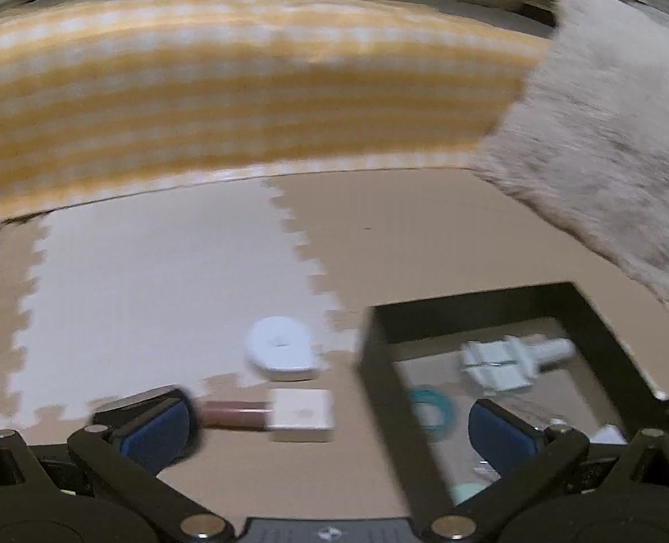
<question>Which is closer: the spot at pixel (405, 171), the yellow checked barrier located at (215, 105)?</question>
<answer>yellow checked barrier located at (215, 105)</answer>
<question>Compute the depth of the white square cap located at (301, 414) in camera coordinates. Use millimeters.</question>
<answer>264</answer>
<question>How far back from the spot at pixel (656, 492) is the black box located at (477, 296) along the optical axis in millimeters?</question>
<answer>251</answer>
<question>Which is further into the scene, the spot at pixel (490, 212) or the spot at pixel (163, 413)?</question>
<answer>spot at pixel (490, 212)</answer>
<question>how far away is the spot at pixel (434, 434) from the camera in this shot
Use millimeters.</question>
<answer>277</answer>
